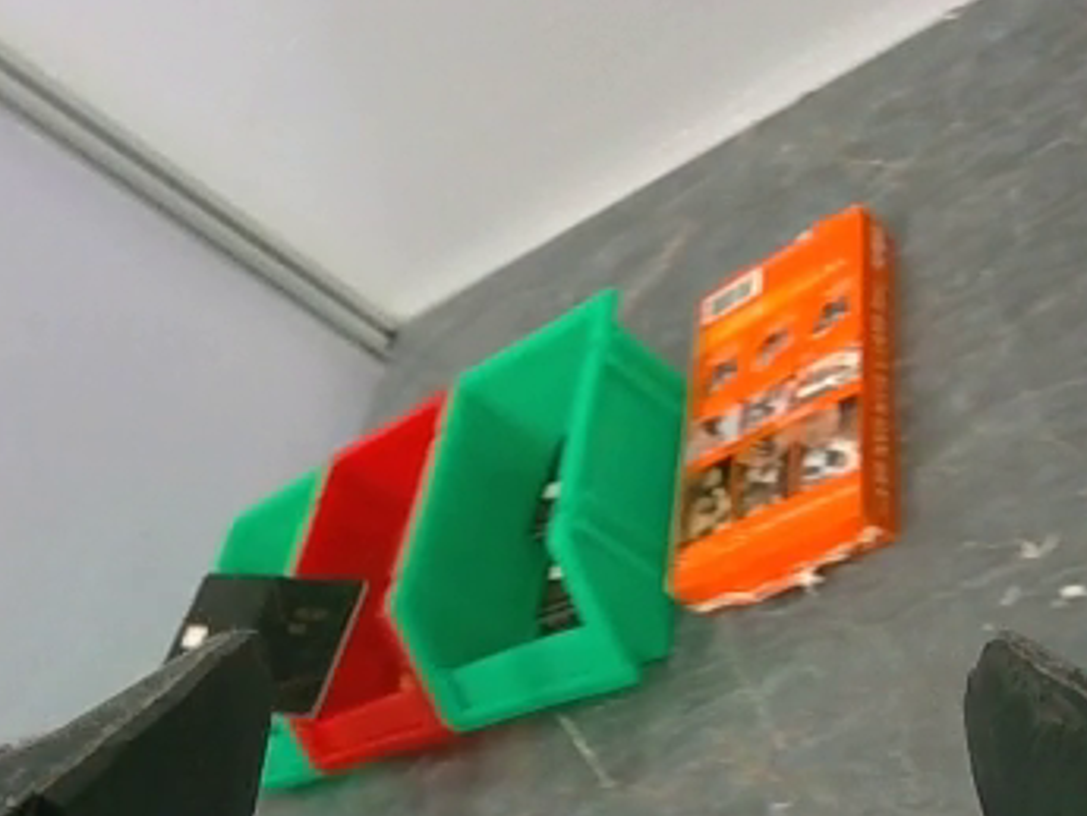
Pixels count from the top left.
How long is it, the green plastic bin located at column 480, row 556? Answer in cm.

It measures roughly 18.5 cm.

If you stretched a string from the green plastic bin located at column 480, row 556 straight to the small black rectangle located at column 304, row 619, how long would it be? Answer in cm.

It's about 14.0 cm.

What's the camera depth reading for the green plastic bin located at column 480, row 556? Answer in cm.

Close to 60.5 cm.

